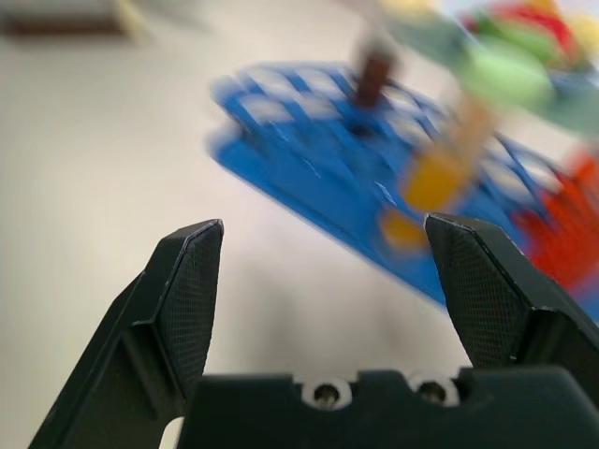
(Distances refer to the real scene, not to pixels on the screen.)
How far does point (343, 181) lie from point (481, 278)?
133 mm

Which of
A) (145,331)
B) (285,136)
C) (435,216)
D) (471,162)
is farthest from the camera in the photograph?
(285,136)

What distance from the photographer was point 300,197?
224mm

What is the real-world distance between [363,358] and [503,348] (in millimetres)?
110

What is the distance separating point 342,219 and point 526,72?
113 millimetres

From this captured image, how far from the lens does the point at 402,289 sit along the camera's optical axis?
0.205 metres

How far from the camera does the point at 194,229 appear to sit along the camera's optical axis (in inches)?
3.62

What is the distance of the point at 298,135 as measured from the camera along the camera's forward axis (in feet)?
0.760

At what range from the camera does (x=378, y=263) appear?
0.699 ft

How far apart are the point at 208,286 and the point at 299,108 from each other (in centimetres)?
18.5

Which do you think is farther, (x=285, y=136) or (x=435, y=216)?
(x=285, y=136)

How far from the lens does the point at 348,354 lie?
0.170 m

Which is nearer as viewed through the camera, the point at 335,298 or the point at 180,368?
the point at 180,368

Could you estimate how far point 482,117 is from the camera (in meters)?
0.150

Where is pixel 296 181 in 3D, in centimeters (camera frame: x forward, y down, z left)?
(22.1, -2.5, -0.1)

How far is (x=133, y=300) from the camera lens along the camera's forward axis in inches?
2.55

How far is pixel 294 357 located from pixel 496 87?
0.450 ft

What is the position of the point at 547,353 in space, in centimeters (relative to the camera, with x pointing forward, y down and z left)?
(6.3, 2.2, -4.4)

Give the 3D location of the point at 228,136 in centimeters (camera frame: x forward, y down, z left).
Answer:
(26.8, -6.4, 4.7)

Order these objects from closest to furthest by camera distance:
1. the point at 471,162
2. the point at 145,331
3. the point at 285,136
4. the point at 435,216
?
1. the point at 145,331
2. the point at 435,216
3. the point at 471,162
4. the point at 285,136

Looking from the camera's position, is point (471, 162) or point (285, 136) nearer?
point (471, 162)

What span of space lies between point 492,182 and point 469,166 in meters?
0.100

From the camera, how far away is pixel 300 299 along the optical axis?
0.186 metres
